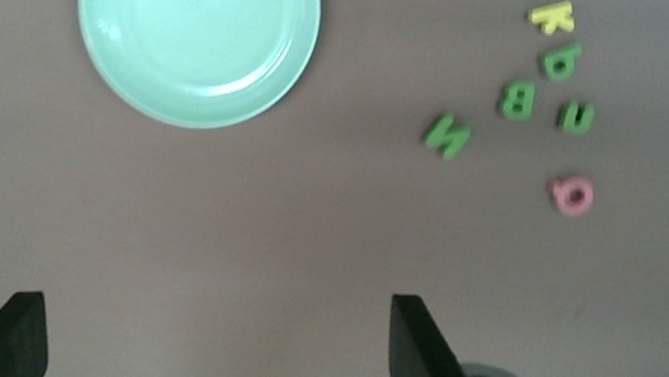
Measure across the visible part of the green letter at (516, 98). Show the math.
Actual span ≈ 3.3 cm
Edges: (514, 117), (520, 80)
Span in pixels = sqrt((520 - 514)^2 + (117 - 80)^2) = 37 px
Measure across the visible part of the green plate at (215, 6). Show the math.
Actual span ≈ 19.9 cm
Edges: (79, 6), (318, 6)
Span in pixels = 318 - 79 = 239 px
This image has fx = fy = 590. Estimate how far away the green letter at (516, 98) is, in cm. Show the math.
Distance from the camera = focal length * actual span / span in pixels = 590 * 3.3 / 37 = 52.6 cm
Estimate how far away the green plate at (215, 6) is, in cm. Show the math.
Distance from the camera = focal length * actual span / span in pixels = 590 * 19.9 / 239 = 49.1 cm
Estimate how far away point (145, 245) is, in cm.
56.7
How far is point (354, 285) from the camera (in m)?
0.567
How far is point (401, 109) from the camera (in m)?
0.521
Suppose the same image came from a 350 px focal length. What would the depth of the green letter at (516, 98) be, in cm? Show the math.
Distance from the camera = focal length * actual span / span in pixels = 350 * 3.3 / 37 = 31.2 cm
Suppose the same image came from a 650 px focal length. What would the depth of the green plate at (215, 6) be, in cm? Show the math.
Distance from the camera = focal length * actual span / span in pixels = 650 * 19.9 / 239 = 54.1 cm
